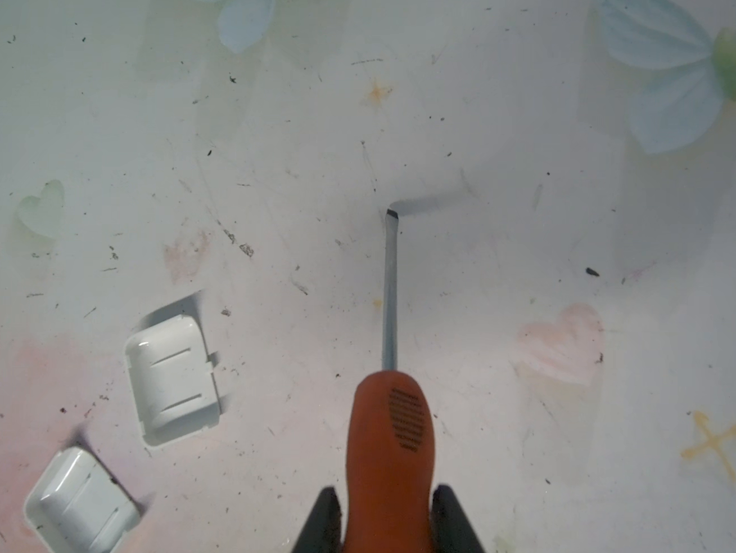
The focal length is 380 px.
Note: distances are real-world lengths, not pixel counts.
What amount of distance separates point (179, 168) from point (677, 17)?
0.261 meters

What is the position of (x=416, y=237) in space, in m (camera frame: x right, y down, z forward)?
(0.025, -0.017, 0.187)

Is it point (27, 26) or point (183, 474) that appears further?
point (27, 26)

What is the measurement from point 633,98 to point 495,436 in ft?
0.521

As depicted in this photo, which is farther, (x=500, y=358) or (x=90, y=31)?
(x=90, y=31)

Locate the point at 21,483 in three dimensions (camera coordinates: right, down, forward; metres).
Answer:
(-0.192, 0.108, 0.214)

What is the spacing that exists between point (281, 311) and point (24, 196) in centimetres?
18.3

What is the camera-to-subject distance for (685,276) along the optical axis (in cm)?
16.0

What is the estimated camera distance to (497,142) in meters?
0.185

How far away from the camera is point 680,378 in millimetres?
155

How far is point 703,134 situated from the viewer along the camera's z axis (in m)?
0.167

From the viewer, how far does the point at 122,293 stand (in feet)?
0.713

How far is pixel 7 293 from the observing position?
0.234 meters

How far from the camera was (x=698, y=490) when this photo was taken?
14.8 cm

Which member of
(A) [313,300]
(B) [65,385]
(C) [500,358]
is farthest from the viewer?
(B) [65,385]

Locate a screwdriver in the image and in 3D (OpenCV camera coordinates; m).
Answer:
(390,438), at (0.006, 0.037, 0.090)

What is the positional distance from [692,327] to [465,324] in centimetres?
9.5

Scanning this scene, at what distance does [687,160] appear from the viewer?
16.7 centimetres
